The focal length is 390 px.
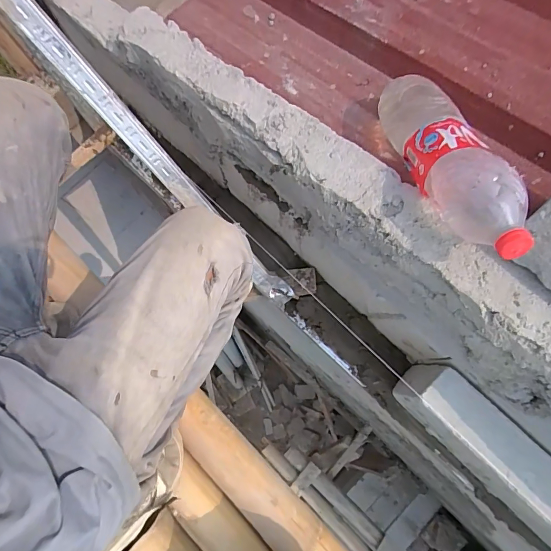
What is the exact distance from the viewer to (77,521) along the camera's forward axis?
1.184 feet

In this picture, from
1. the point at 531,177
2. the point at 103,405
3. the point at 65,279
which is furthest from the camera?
the point at 65,279

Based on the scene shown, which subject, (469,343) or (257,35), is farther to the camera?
(257,35)

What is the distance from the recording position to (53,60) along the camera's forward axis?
472 mm

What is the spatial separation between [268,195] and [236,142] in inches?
4.38

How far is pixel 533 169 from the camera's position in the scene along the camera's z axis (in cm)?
55.8

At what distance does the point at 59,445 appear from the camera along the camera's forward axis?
0.371m

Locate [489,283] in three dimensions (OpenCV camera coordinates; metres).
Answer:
(0.244, 0.009, 0.444)

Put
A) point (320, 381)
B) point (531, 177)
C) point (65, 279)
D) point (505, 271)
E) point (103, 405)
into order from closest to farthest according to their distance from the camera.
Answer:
point (103, 405), point (505, 271), point (531, 177), point (65, 279), point (320, 381)

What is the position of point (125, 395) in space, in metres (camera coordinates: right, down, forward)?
(-0.158, 0.127, 0.412)

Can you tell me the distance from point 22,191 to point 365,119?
0.490 meters

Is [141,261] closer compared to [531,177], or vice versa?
[141,261]

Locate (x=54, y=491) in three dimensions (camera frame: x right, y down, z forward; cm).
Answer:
(-19.6, 19.1, 34.5)

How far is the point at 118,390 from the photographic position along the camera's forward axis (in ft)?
1.339

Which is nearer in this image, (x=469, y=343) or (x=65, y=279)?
(x=469, y=343)

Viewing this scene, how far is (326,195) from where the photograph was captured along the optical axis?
517 mm

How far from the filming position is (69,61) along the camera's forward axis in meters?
0.471

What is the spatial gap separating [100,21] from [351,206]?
0.606m

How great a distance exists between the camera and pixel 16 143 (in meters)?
0.438

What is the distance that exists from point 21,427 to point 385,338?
64.0 cm

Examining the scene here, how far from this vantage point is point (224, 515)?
26.33 inches

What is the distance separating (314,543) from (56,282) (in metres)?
0.639

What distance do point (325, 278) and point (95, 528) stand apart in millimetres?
567
